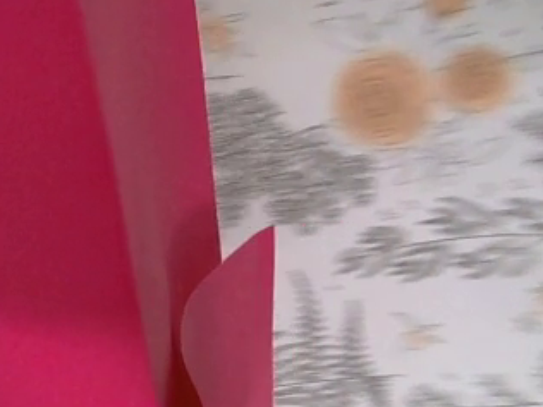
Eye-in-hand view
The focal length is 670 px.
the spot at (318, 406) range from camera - 29.3 cm
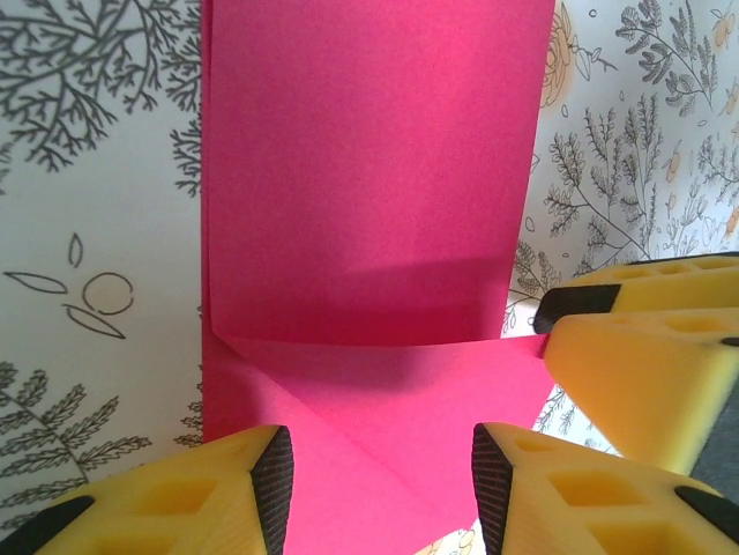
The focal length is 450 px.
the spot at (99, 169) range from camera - 6.8 cm
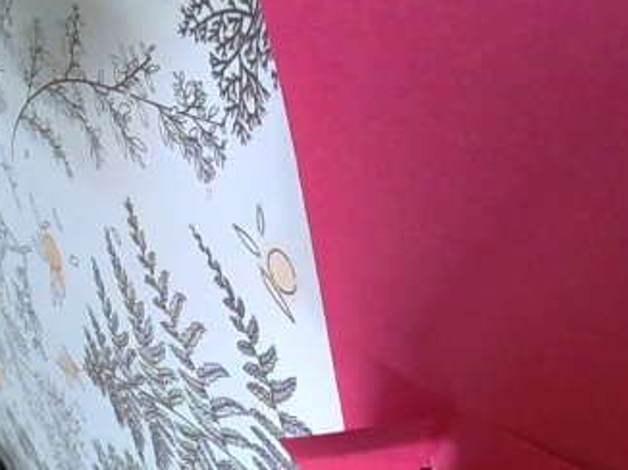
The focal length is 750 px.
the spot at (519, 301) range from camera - 7.8 cm
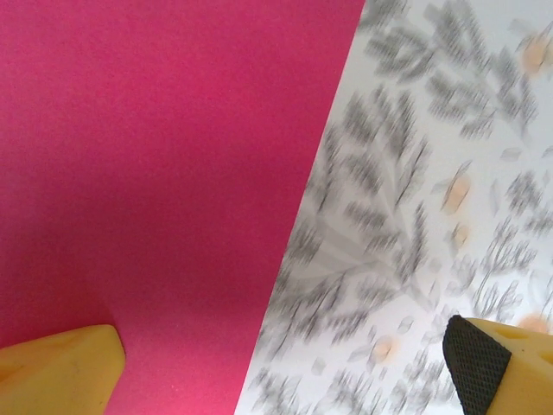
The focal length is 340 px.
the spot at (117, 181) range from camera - 8.3 cm
